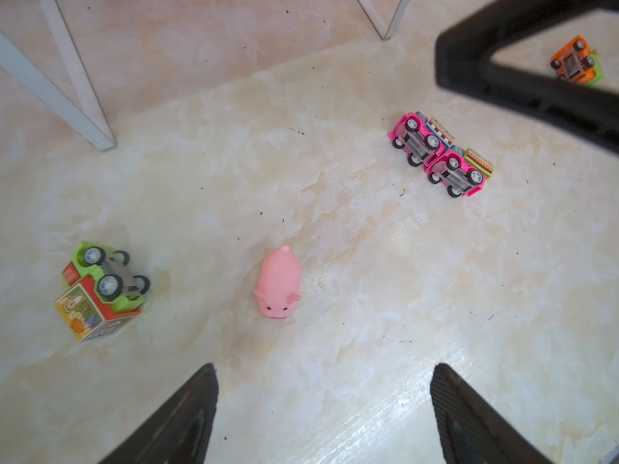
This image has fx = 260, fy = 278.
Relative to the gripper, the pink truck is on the right.
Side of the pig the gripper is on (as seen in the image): right
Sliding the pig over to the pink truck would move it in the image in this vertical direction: up.
